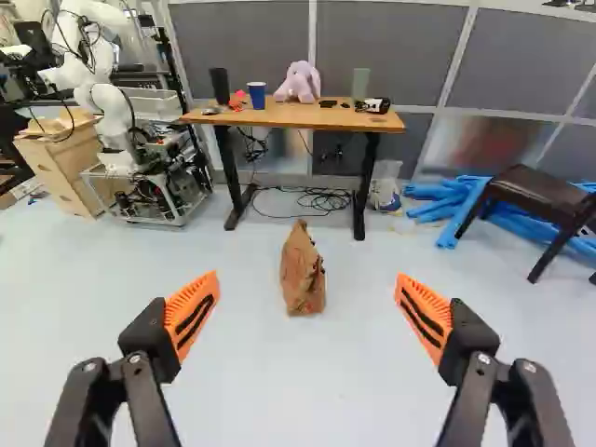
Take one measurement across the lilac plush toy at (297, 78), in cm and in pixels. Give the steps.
Actual size ≈ 22.7 cm
Opposite edges: (296, 98), (298, 60)
Size in pixels = sqrt((298 - 296)^2 + (98 - 60)^2) = 38 px
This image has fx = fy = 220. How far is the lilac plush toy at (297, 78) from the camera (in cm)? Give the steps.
Depth = focal length * actual size / size in pixels = 220 * 22.7 / 38 = 131.4 cm
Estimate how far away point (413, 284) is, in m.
0.16
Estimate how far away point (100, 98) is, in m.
1.06
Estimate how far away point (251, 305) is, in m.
1.11
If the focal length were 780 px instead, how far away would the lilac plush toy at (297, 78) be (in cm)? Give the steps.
Depth = focal length * actual size / size in pixels = 780 * 22.7 / 38 = 465.9 cm
